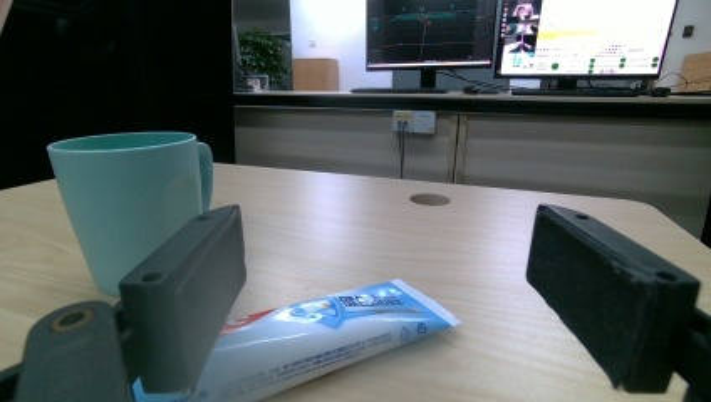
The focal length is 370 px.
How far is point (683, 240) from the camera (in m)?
0.332
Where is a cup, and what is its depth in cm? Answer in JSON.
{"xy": [134, 176], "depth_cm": 21.6}
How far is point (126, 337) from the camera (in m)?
0.062
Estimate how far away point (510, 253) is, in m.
0.304
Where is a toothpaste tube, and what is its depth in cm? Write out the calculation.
Position in the image: (297, 340)
Edge pixels: (280, 308), (304, 380)
Size in the image = sqrt((304 - 280)**2 + (380 - 308)**2) = 76 px
True size ~ 3.6 cm
Distance = focal length * true size / size in the image = 370 * 3.6 / 76 = 17.5 cm
